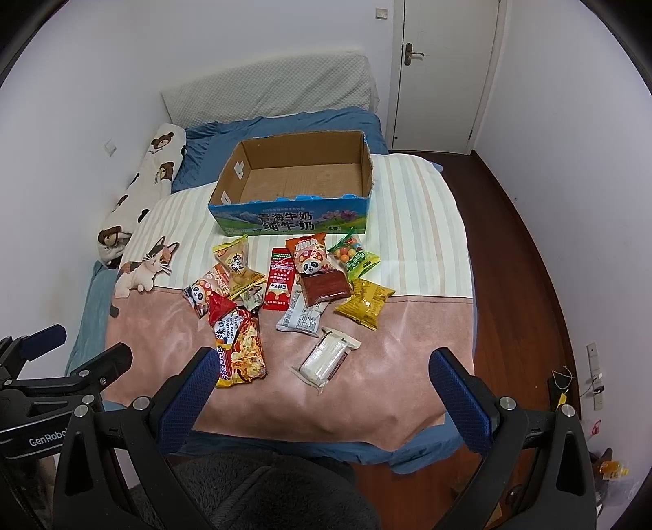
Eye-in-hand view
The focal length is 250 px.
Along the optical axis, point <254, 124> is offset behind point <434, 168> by 78 cm.
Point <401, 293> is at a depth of 49 cm.
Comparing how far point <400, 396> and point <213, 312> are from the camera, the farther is point <213, 312>.
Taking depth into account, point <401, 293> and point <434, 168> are 47 cm apart.
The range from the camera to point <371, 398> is 43 cm.
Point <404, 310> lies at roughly 48 cm from the camera.
